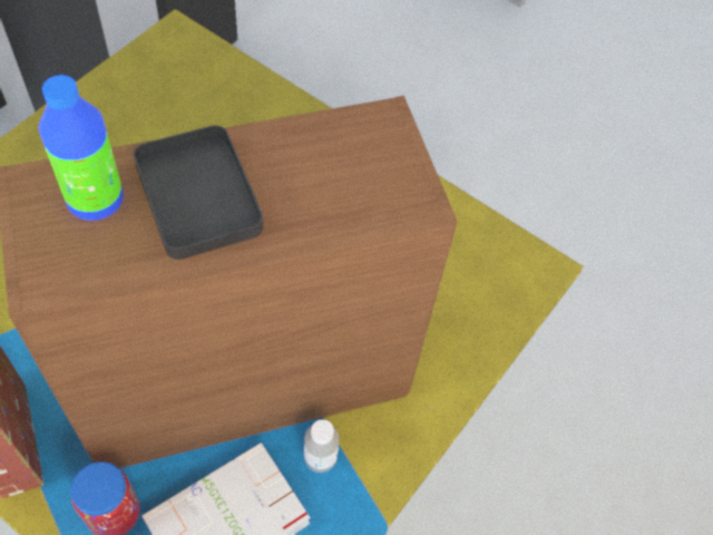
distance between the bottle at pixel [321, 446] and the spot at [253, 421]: 11 cm.
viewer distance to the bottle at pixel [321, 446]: 119 cm.
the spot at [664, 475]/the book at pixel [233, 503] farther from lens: The spot at [664, 475].
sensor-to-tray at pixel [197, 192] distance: 94 cm.
